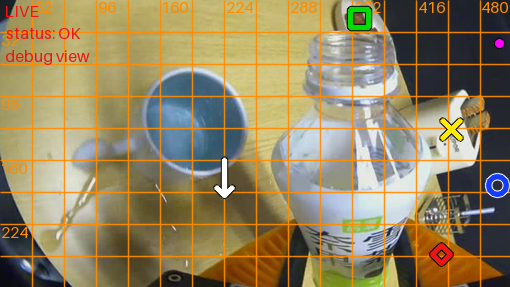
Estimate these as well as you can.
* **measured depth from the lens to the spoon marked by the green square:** 19.7 inches
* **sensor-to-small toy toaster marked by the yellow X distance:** 12.5 inches
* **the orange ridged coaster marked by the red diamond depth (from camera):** 3.5 inches
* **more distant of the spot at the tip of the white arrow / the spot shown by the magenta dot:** the spot shown by the magenta dot
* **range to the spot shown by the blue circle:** 18.1 inches
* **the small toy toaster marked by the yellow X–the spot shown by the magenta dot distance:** 13.7 inches
